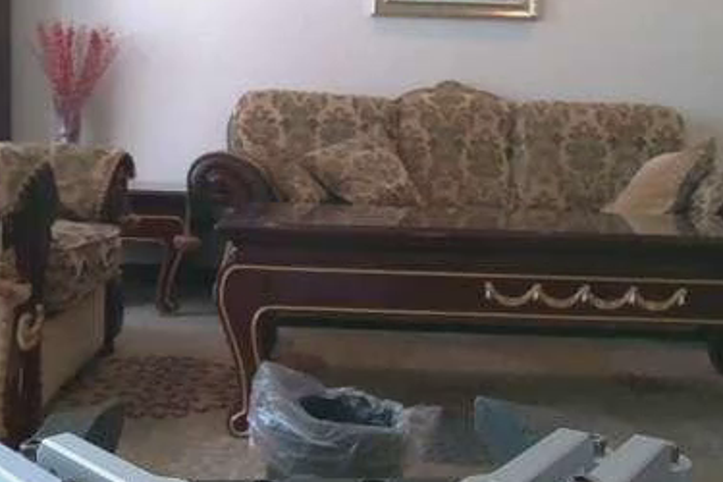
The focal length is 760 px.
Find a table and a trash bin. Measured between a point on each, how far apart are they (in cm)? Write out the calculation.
Table: at (550, 272), depth: about 171.5 cm
Trash bin: at (330, 430), depth: about 107.1 cm
Difference in the image plane: about 59.0 cm
Depth difference = 171.5 - 107.1 = 64.4 cm
Straight-line distance = sqrt(difference in the image plane^2 + depth difference^2) = sqrt(59.0^2 + 64.4^2) = 87.3 cm
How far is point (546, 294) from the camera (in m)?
1.725
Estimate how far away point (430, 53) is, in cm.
370.5
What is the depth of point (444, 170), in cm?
343.1
